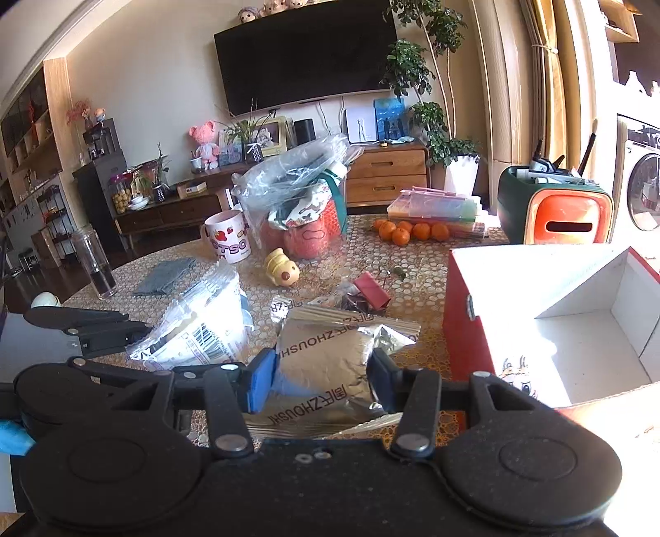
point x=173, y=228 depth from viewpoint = 84.1 inches
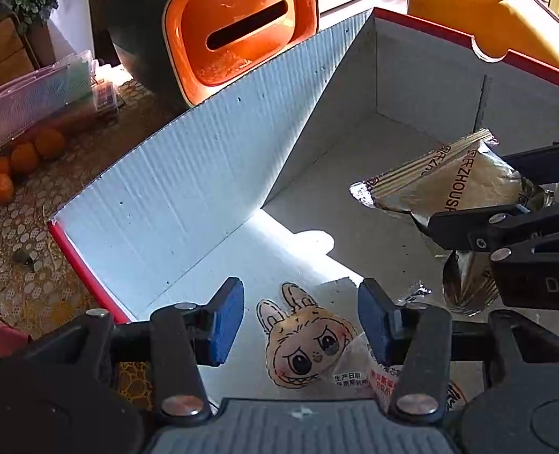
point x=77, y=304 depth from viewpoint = 10.8 inches
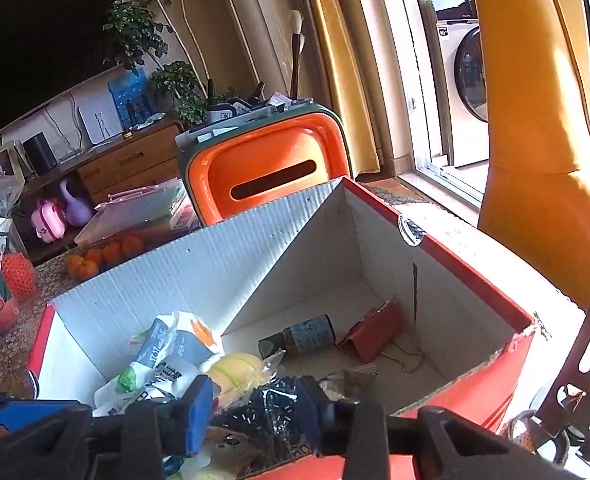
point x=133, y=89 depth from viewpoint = 68.2 inches
